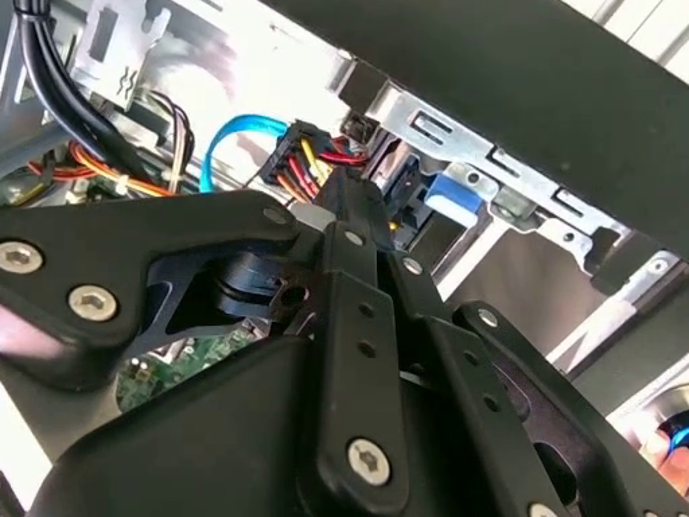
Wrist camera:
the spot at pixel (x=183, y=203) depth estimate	3.9 in
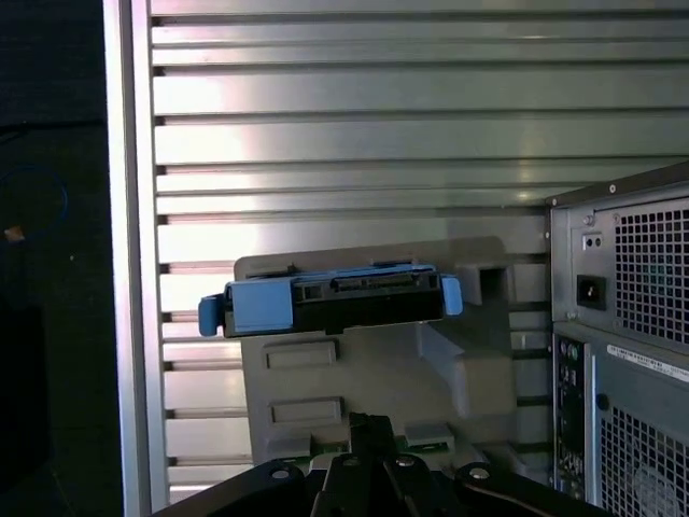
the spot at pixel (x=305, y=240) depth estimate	13.5 in
